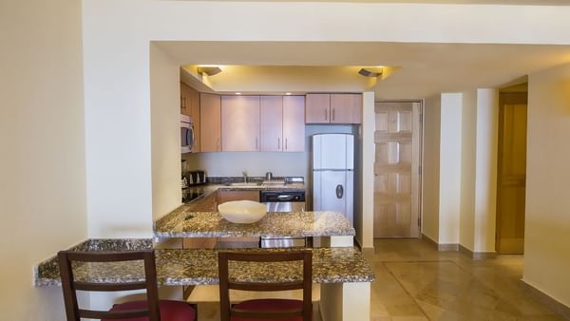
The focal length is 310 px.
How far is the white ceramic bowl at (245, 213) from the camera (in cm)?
220.5
